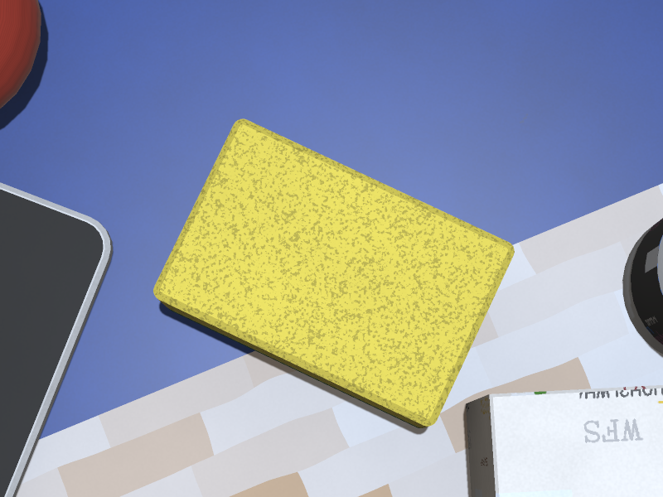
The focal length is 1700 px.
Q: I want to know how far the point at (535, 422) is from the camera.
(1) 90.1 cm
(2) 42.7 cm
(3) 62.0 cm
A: 2
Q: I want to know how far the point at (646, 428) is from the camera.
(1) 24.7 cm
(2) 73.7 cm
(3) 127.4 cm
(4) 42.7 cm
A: 4
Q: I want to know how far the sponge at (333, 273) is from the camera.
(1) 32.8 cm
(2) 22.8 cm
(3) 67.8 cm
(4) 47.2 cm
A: 4
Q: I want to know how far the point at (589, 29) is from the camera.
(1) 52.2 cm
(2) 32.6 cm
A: 1
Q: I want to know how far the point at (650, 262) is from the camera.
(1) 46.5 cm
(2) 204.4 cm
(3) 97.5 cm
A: 1
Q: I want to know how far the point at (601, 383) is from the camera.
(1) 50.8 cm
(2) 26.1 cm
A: 1
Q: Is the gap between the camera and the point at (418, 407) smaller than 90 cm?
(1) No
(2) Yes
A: 2
